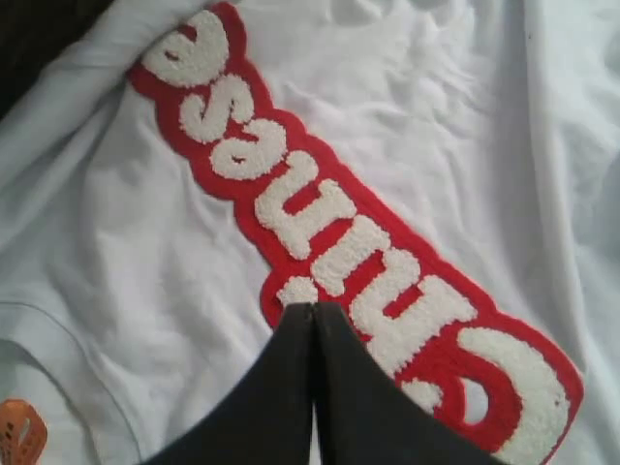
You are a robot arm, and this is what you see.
(1) Where along the depth axis is pixel (x=303, y=372), counting from the camera?
A: 7.0 inches
B: 4.8 inches
C: 2.3 inches
D: 3.3 inches
Solution: D
(2) Where along the depth axis is pixel (x=289, y=246), counting from the camera?
A: 10.0 inches
B: 14.6 inches
Solution: A
(3) Where along the depth axis is pixel (x=436, y=369), counting from the camera?
A: 4.5 inches
B: 39.3 inches
C: 19.1 inches
D: 9.3 inches
Solution: D
(4) Where along the depth axis is pixel (x=366, y=384), counting from the camera?
A: 3.1 inches
B: 5.2 inches
Solution: A
